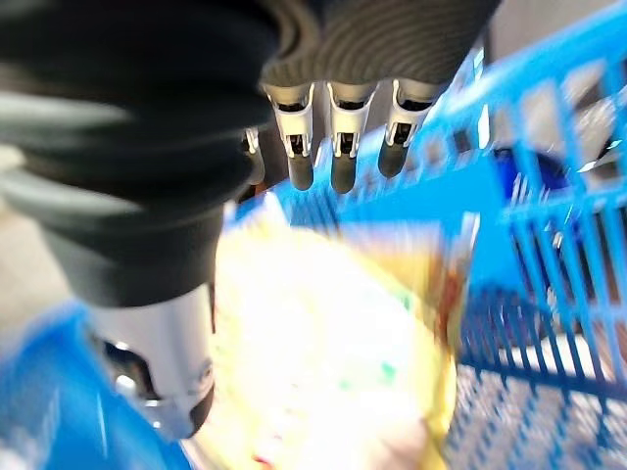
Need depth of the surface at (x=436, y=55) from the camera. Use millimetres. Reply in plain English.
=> Relative to the camera, the surface at (x=436, y=55) sits at a depth of 65 mm.
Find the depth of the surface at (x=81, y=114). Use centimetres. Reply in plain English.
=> The z-distance from the camera to the surface at (x=81, y=114) is 4.1 cm.
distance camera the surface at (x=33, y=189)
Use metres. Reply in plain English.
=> In camera coordinates, the surface at (x=33, y=189) has a depth of 0.046 m.
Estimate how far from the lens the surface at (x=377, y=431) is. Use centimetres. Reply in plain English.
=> The estimated depth of the surface at (x=377, y=431) from the camera is 13.5 cm.
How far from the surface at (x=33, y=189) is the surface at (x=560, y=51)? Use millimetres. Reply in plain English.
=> distance from the surface at (x=560, y=51) to the surface at (x=33, y=189) is roughly 167 mm
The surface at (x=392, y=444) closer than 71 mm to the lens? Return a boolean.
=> False
